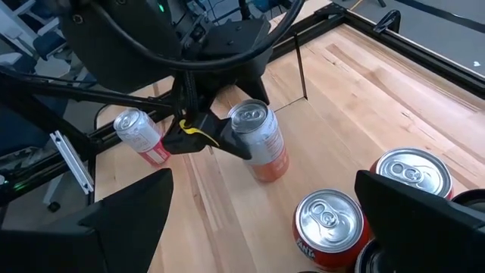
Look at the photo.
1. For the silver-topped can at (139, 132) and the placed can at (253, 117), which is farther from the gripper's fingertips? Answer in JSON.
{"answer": "silver-topped can"}
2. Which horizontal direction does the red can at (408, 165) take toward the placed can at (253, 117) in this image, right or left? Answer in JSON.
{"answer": "left"}
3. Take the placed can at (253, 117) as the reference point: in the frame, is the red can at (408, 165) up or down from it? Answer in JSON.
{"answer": "down"}
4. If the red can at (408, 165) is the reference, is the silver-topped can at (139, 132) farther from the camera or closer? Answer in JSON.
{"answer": "farther"}
